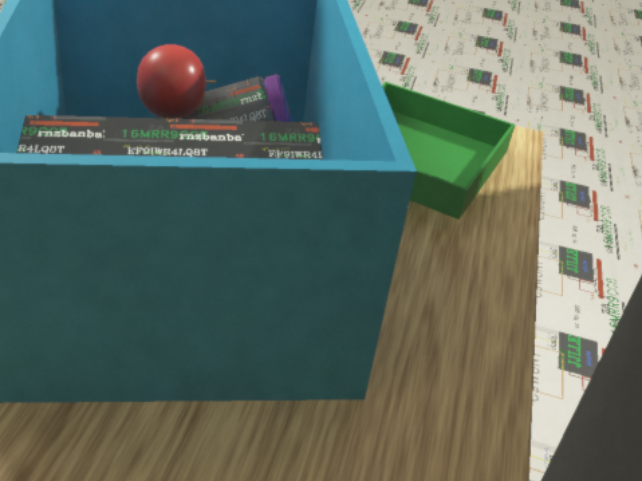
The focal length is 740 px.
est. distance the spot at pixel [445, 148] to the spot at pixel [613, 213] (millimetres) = 1811
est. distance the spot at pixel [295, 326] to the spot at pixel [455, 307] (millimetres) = 212
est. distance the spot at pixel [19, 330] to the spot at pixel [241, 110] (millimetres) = 315
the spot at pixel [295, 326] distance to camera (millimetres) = 538
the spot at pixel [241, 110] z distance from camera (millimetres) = 721
